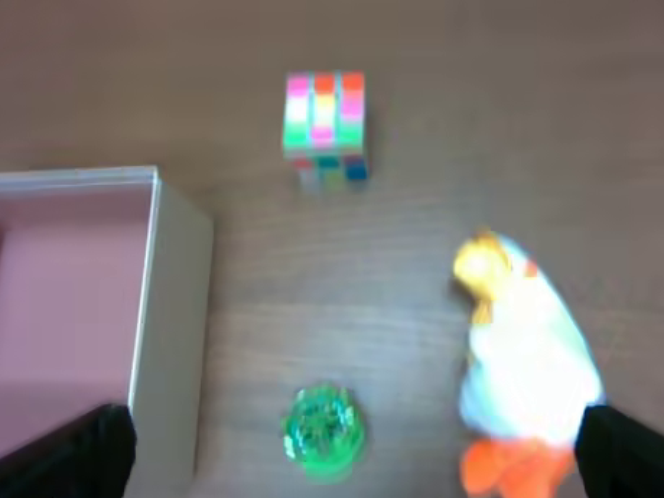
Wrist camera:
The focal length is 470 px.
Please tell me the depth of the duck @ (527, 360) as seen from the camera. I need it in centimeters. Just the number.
26.8
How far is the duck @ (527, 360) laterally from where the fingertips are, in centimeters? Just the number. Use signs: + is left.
-10.2
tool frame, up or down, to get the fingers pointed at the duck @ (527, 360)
down
